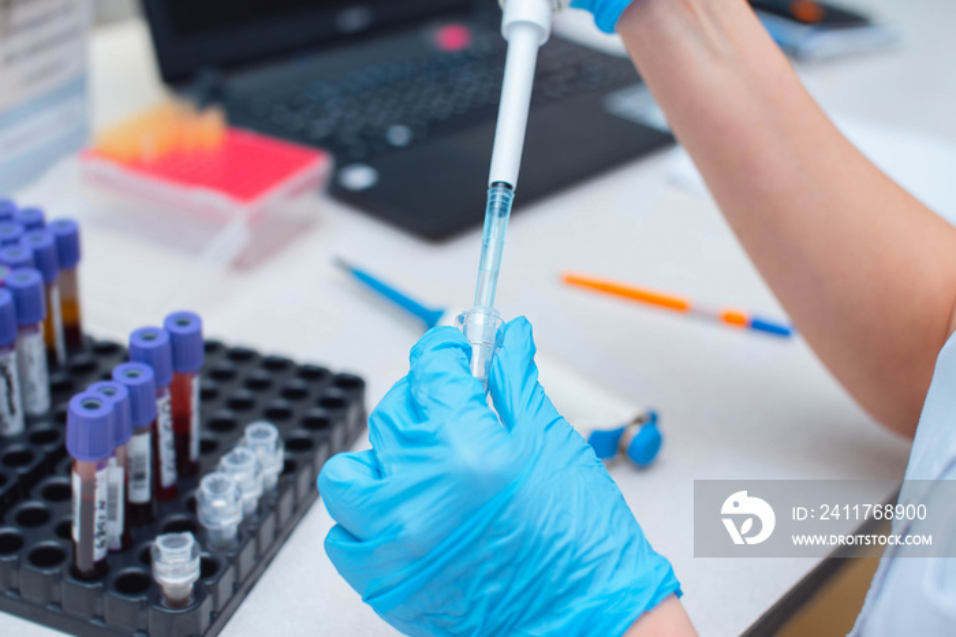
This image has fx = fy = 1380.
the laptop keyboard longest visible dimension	290 millimetres
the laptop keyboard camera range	1041 millimetres
